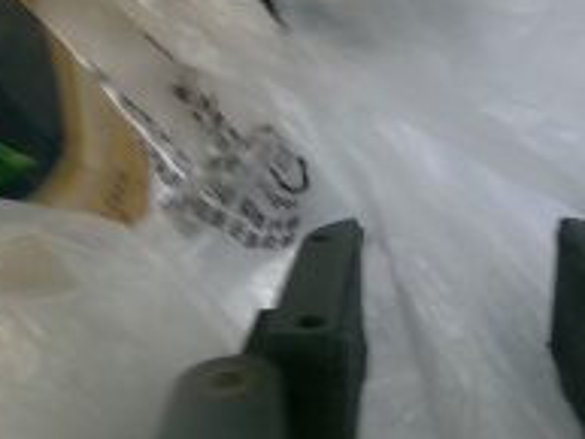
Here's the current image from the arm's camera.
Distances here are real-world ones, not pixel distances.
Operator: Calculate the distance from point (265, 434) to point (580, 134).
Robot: 10.0 centimetres
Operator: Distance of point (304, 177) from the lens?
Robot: 13.0 centimetres
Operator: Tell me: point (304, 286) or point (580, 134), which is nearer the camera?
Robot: point (304, 286)
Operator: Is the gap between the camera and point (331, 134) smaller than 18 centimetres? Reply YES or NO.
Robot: YES
